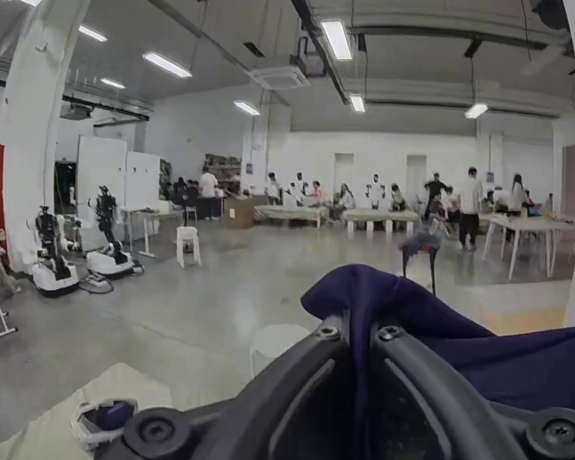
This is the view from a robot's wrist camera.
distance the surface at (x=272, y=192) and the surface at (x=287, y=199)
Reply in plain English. They're about 0.53 metres apart.
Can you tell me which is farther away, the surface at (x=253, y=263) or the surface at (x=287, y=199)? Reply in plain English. The surface at (x=287, y=199), by depth.
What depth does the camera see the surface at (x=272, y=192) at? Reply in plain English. Its depth is about 8.96 metres.
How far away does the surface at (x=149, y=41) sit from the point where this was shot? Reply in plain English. 6.49 metres, roughly.
